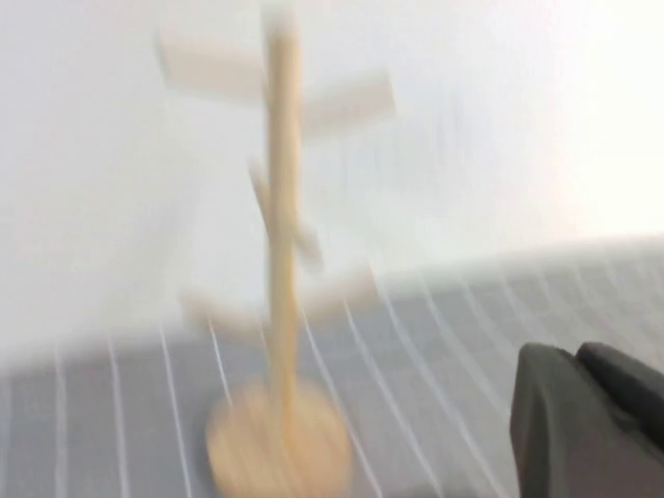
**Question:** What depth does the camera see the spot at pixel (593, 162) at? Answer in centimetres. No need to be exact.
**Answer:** 66 centimetres.

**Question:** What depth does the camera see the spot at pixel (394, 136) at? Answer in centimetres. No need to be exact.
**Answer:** 58 centimetres.

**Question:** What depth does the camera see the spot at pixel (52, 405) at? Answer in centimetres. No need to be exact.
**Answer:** 53 centimetres.

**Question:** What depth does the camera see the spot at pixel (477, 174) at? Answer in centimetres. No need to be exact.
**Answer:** 63 centimetres.

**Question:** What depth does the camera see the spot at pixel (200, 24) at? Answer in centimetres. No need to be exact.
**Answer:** 49 centimetres.

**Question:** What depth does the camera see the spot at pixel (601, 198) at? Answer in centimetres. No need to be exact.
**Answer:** 69 centimetres.

